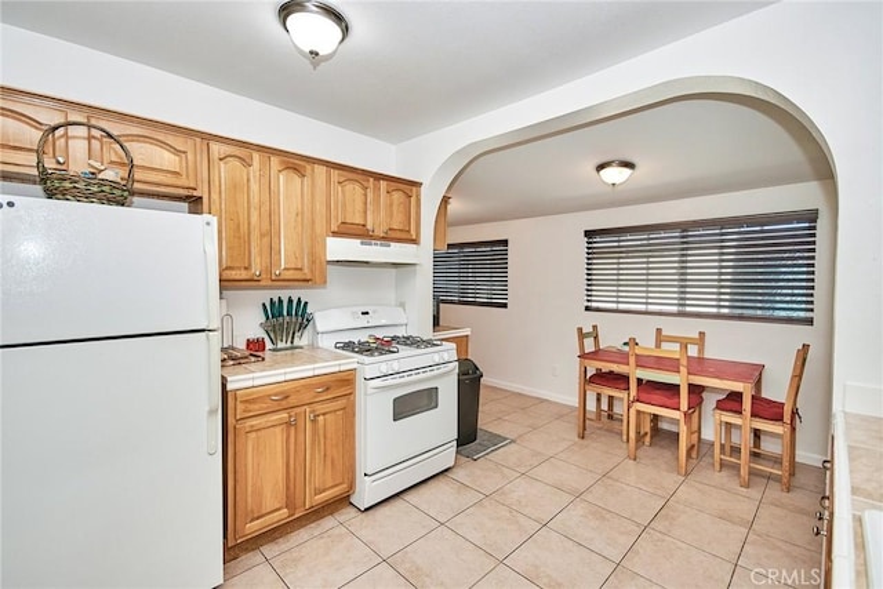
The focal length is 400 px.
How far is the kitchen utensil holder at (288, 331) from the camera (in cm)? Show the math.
Opposite edges: (260, 326), (311, 320)
Real span ≈ 35.2 cm
Apparent span = √((311 - 260)² + (326 - 320)²) = 51 px
Distance from the camera = focal length · real span / apparent span = 400 · 35.2 / 51 = 276.1 cm
